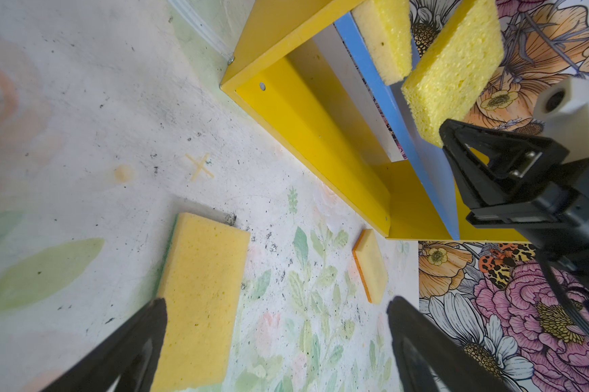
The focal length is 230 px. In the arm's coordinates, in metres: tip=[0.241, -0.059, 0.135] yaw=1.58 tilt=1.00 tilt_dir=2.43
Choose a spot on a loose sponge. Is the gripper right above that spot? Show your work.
Loose sponge: pixel (201, 295)
Spot straight below the gripper: (170, 280)
Error right in the picture ~ 0.026 m
Error up in the picture ~ -0.013 m
Picture right, in the arm's axes = (cos(yaw), sin(yaw)) = (cos(1.58), sin(1.58)) = (-0.009, 1.000)
Picture up, in the arm's axes = (-sin(yaw), cos(yaw)) = (-1.000, -0.009)
Move = error right * picture right + error up * picture up = 0.026 * (-0.009, 1.000) + (-0.013) * (-1.000, -0.009) = (0.013, 0.026) m
New position = tip + move = (0.241, -0.059) + (0.013, 0.026) = (0.254, -0.033) m
Distance to move = sqrt(0.013**2 + 0.026**2) = 0.029 m
Lined up (within 0.02 m)? 0.029 >= 0.02, so no
